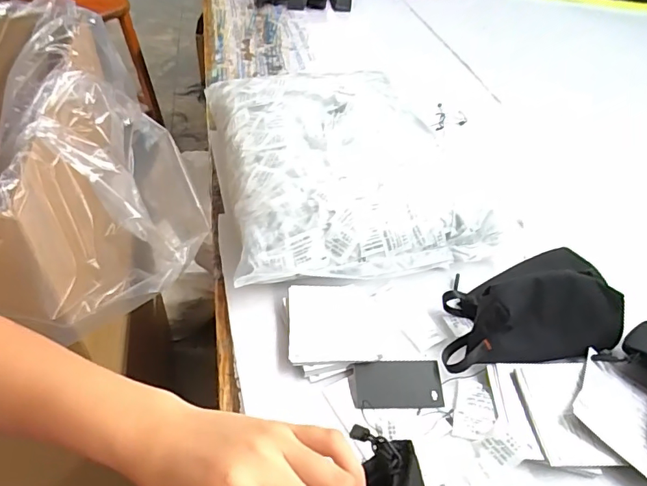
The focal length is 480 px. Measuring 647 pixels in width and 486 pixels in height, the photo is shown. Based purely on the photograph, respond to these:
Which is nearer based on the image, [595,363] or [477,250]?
[595,363]

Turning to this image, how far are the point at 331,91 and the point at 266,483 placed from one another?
2.191 ft

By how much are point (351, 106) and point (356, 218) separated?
22.5 centimetres

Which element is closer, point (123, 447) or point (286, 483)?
point (286, 483)

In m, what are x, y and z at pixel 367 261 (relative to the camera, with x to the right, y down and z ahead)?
(0.055, 0.023, 0.601)

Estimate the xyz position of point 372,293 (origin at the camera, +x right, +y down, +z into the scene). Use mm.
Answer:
(61, 63, 598)

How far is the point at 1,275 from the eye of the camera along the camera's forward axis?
1.374 feet

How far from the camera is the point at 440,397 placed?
50.1 cm

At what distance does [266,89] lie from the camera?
0.776m

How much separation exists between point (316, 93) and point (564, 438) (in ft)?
1.934

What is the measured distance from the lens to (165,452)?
0.250 meters

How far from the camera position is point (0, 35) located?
27.10 inches

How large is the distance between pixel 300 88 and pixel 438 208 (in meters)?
0.320

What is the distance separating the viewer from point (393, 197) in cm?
61.8

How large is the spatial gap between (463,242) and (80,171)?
461 mm

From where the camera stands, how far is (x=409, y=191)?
0.626 meters

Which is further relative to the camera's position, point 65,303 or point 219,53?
point 219,53

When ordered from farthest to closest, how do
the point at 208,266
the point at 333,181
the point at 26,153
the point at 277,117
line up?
the point at 208,266
the point at 277,117
the point at 333,181
the point at 26,153

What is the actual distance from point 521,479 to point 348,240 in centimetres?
30.7

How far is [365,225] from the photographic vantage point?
59.9cm

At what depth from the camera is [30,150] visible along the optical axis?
461 millimetres

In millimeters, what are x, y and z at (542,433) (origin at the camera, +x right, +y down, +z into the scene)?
(210, 183, 461)

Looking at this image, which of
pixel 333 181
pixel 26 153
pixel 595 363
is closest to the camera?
pixel 26 153
